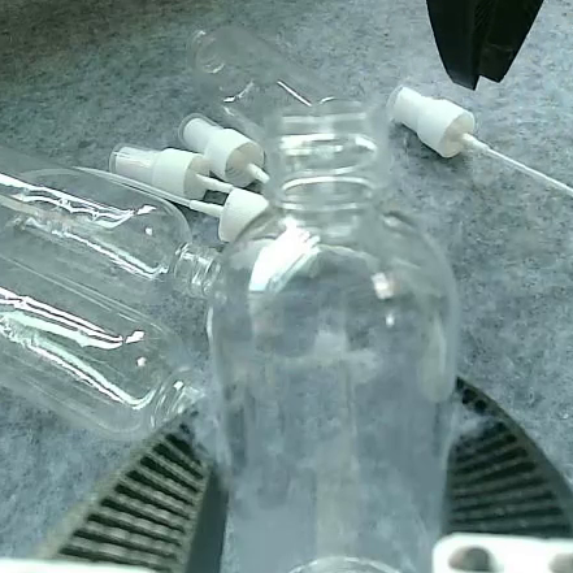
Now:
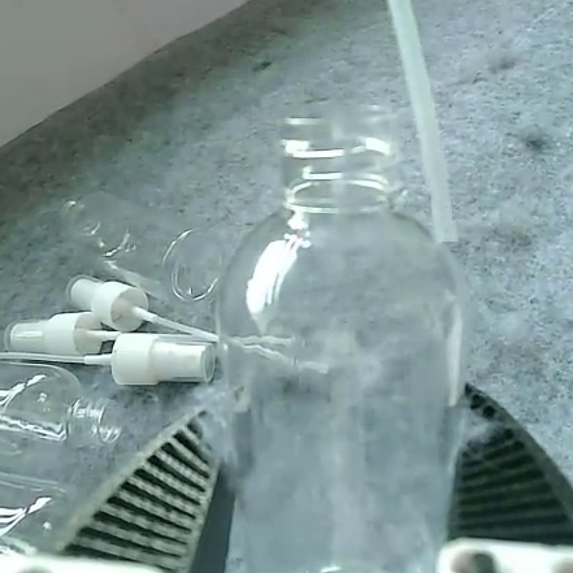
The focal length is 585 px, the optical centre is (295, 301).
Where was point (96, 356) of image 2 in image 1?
[203, 204]
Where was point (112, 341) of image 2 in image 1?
[221, 192]
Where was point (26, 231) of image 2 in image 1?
[139, 51]
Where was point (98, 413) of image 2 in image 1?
[206, 263]
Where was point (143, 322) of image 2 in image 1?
[254, 181]
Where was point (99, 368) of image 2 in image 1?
[200, 216]
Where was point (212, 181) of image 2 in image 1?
[348, 49]
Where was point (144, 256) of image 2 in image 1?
[265, 109]
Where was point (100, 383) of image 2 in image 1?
[200, 233]
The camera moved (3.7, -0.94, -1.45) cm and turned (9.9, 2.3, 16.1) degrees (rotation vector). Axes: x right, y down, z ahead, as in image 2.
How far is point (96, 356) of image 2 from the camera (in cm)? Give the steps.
Same point in image 1: (203, 204)
Lens distortion: small
Corrected for the turn = (203, 204) rotated by (-9.9, -2.3, -16.1) degrees = (171, 337)
Parallax in x = 171 - 96 = 75 px
Pixels from centre = 171 - 295 = -124 px
Depth = (focal length · move right - pixels from centre · move ahead) / parallax = (585 · 3.7 - (-124) · (-1.45)) / 75 = (2164.5 - 179.8) / 75 = 1984.7 / 75 = 26.5 cm
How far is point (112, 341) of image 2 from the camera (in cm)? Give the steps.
Same point in image 1: (221, 192)
Lens distortion: small
Corrected for the turn = (221, 192) rotated by (-9.9, -2.3, -16.1) degrees = (185, 320)
Parallax in x = 185 - 112 = 73 px
Pixels from centre = 185 - 295 = -110 px
Depth = (focal length · move right - pixels from centre · move ahead) / parallax = (585 · 3.7 - (-110) · (-1.45)) / 73 = (2164.5 - 159.5) / 73 = 2005 / 73 = 27.5 cm
